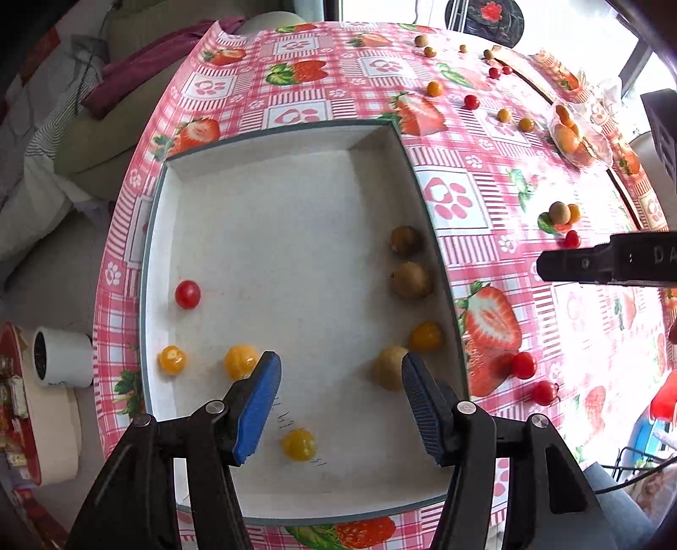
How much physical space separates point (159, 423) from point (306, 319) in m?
0.121

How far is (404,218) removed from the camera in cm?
19.8

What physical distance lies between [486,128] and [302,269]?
0.276 m

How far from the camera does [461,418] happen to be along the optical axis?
6.9cm

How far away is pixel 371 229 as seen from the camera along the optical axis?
19.5 cm

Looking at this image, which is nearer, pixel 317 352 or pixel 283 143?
pixel 317 352

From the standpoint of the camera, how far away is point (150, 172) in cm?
19.1

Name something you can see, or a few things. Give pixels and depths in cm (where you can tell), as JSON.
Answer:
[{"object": "red cherry tomato", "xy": [188, 294], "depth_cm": 16.3}, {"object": "white tray", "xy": [292, 140], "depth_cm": 19.9}, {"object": "white cup", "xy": [64, 358]}]

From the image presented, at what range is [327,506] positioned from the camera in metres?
0.132

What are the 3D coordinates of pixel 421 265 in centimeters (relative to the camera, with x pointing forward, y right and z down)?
(16.7, 5.3, -1.5)

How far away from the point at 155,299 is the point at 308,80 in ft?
1.018

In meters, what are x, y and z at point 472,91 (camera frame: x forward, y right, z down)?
(0.259, 0.188, -0.282)

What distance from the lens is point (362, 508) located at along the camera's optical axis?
4.89 inches

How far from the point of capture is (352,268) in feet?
0.611

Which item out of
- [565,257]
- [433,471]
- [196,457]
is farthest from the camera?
[433,471]

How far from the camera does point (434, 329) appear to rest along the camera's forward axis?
0.159 metres

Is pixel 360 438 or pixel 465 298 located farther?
pixel 465 298

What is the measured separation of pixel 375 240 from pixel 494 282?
4.13 inches
